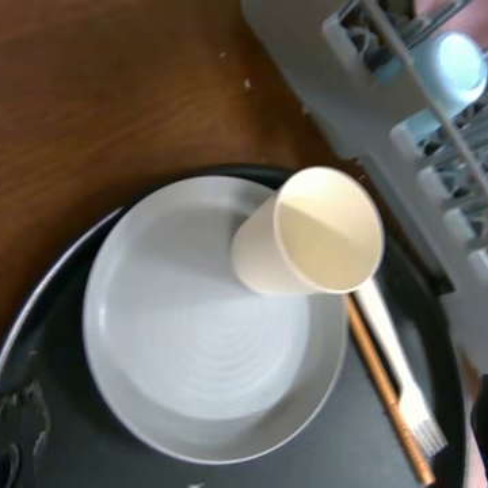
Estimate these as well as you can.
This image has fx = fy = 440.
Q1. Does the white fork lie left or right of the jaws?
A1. To center on the white fork, the arm must translate right.

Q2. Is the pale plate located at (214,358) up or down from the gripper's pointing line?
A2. In the gripper frame, pointing straight at the pale plate located at (214,358) requires the gripper to move down.

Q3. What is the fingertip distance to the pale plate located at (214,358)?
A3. The separation between the fingertips and the pale plate measures 8.4 in.

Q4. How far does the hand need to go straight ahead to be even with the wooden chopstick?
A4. The gripper's remaining advance to be level with the wooden chopstick is 8.7 in.

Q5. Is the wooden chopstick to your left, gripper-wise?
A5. no

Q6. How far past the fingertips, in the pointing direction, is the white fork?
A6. The forward offset of the white fork from the gripper's fingertips along the approach axis is 7.6 in.

